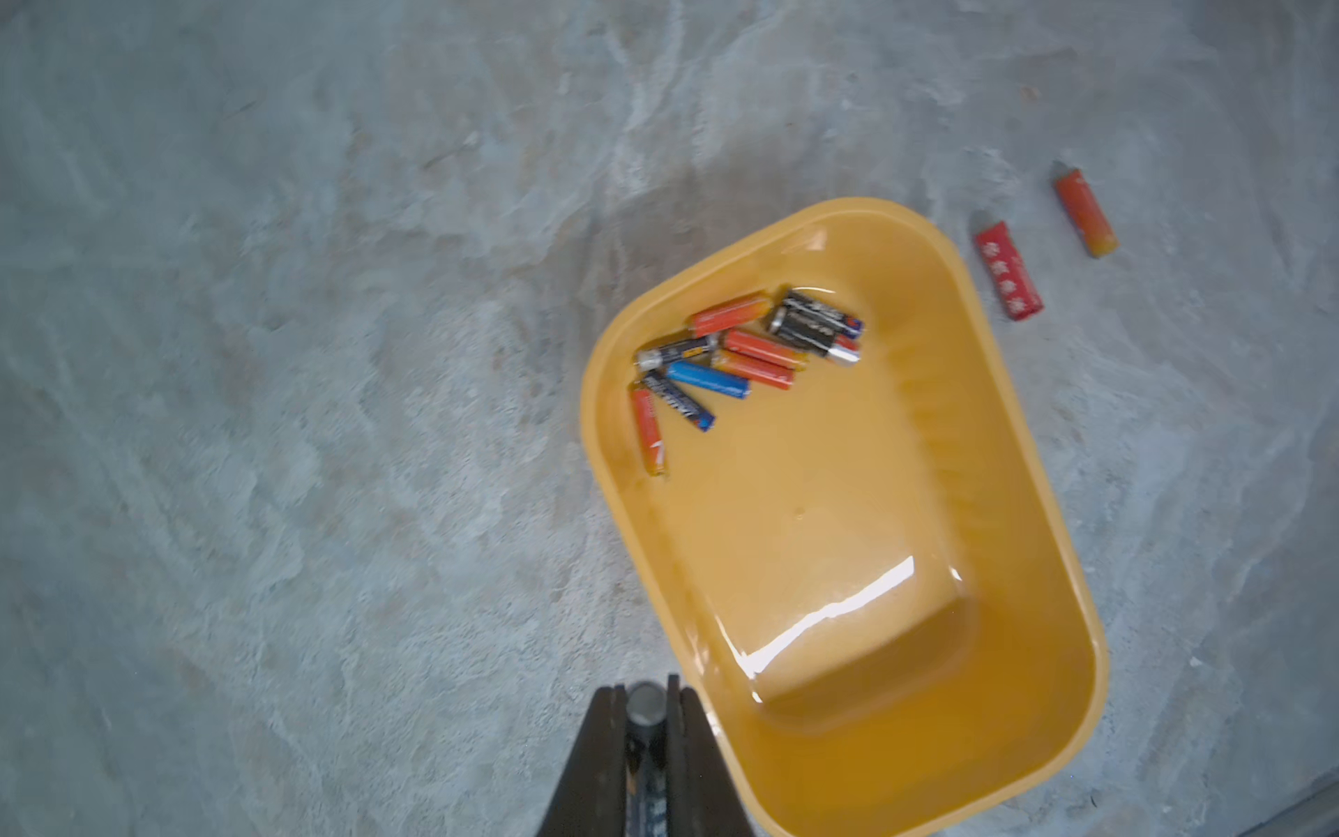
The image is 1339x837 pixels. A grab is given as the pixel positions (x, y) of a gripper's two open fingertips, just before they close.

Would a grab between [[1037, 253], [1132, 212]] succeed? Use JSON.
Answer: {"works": true}

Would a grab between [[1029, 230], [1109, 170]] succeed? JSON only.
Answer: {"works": true}

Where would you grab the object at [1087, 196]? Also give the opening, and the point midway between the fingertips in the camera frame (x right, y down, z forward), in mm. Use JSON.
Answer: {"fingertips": [[1049, 234], [1104, 199]], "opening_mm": 32, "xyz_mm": [217, -104, 240]}

